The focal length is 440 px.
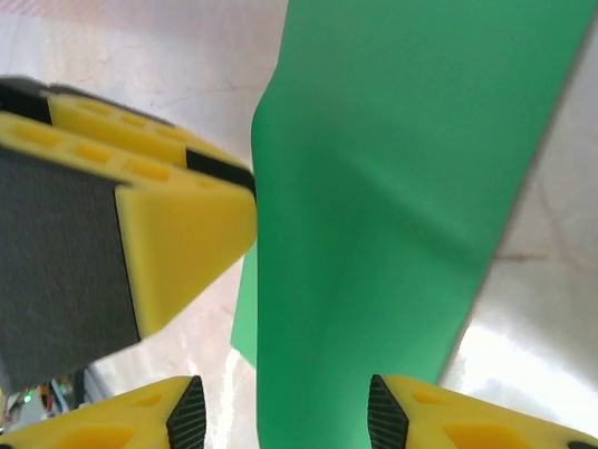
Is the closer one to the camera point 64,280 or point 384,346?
point 64,280

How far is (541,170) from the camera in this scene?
10.2cm

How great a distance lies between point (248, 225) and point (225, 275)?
0.315 ft

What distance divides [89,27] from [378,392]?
0.999 ft

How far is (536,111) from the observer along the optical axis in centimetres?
10.1

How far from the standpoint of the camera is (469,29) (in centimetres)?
11.0

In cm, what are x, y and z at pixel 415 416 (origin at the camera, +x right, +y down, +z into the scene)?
(1.9, 3.1, 7.0)

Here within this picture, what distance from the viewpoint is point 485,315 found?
11.5 cm

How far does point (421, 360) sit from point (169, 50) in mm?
182

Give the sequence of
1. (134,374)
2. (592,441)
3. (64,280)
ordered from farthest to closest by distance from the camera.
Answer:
1. (134,374)
2. (64,280)
3. (592,441)

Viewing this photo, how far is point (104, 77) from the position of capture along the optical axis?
279mm

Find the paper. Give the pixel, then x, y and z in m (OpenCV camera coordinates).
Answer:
(407, 188), at (0.031, -0.010, 0.127)

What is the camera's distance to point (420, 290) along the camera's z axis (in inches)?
5.03

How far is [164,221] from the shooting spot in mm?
90

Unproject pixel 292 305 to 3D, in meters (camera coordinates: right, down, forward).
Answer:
(-0.002, 0.031, 0.169)

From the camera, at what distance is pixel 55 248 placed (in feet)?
0.274

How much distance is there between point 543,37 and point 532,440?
8.2cm

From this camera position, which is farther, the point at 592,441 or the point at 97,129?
the point at 97,129
